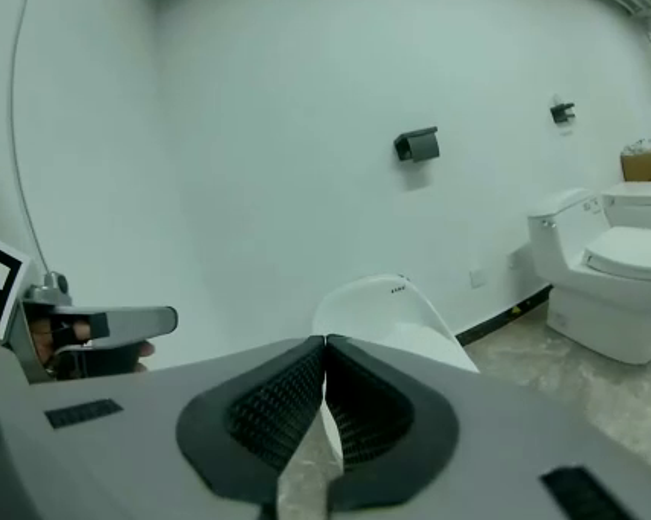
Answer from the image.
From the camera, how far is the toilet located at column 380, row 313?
73.4 cm
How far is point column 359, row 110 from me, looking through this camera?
87.5 cm
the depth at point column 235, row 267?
101.5 cm
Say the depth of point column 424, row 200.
95.0 cm
